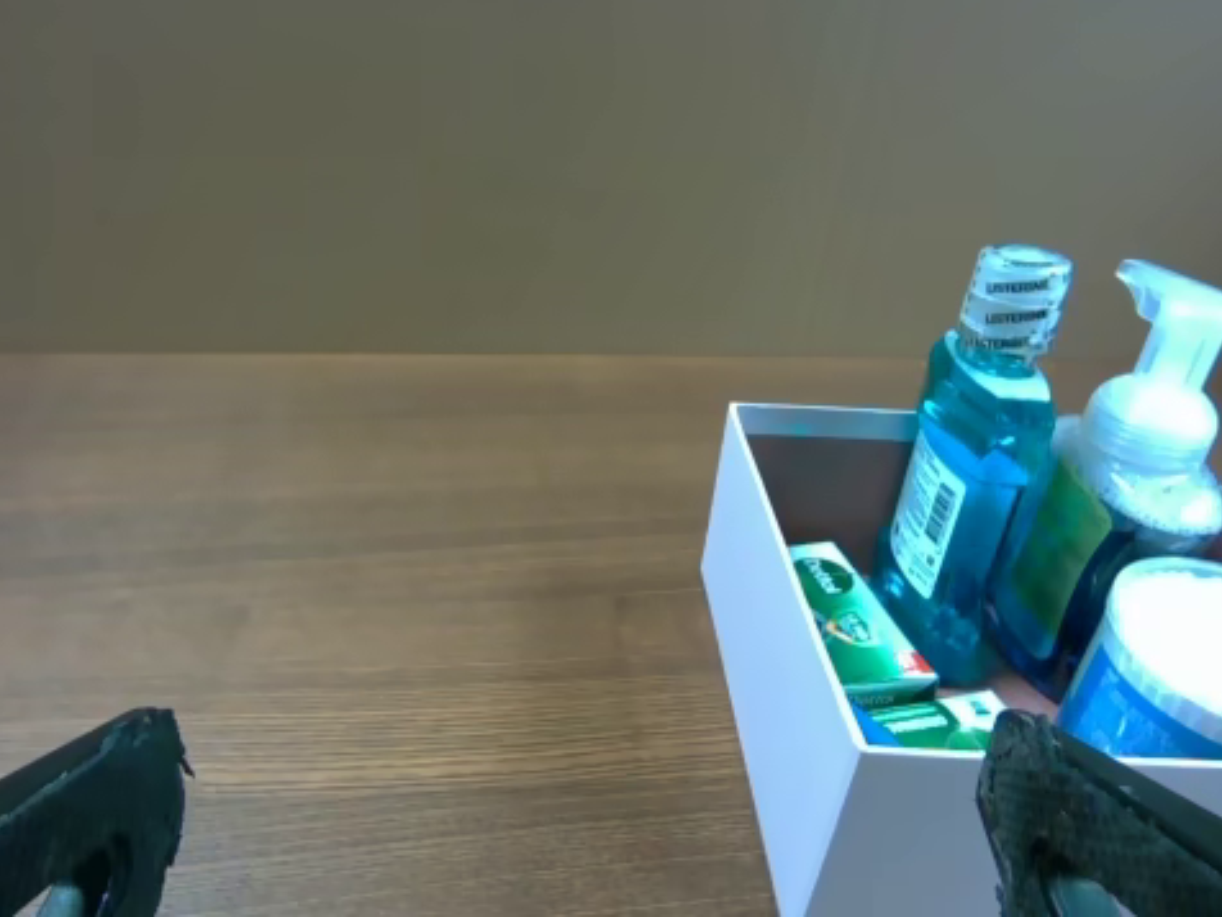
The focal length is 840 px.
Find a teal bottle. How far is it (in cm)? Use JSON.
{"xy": [981, 453], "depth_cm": 30.3}
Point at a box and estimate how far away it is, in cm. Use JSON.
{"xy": [869, 815], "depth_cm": 21.4}
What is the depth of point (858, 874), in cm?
22.8
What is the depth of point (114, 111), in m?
0.510
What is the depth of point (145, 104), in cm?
51.0
